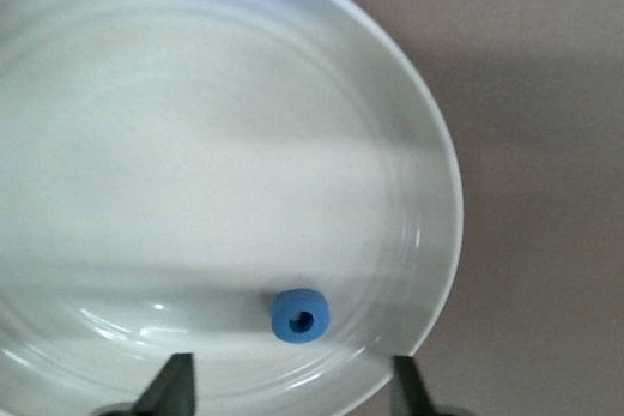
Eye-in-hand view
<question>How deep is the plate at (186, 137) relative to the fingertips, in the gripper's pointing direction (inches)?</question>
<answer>~0.2in</answer>
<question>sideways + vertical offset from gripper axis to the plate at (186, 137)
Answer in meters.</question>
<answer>left: 0.037m; up: 0.084m</answer>
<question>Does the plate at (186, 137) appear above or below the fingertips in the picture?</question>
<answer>above</answer>
